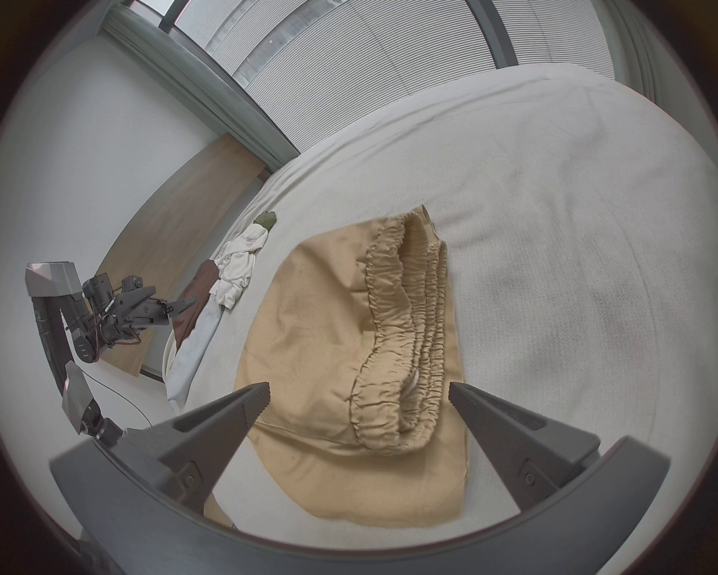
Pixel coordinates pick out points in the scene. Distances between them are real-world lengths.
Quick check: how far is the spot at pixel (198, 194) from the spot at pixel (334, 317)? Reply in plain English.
Straight-line distance, the spot at pixel (198, 194) to the spot at pixel (334, 317): 48.5in.
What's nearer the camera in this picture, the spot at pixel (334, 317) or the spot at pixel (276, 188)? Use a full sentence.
Between the spot at pixel (334, 317) and the spot at pixel (276, 188), the one that comes first in depth is the spot at pixel (334, 317).
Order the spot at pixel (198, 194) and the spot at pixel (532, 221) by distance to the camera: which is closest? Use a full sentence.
Between the spot at pixel (198, 194) and the spot at pixel (532, 221), the one closer to the camera is the spot at pixel (532, 221).
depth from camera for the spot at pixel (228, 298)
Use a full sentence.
The camera sees the spot at pixel (228, 298) at a depth of 15.2in.
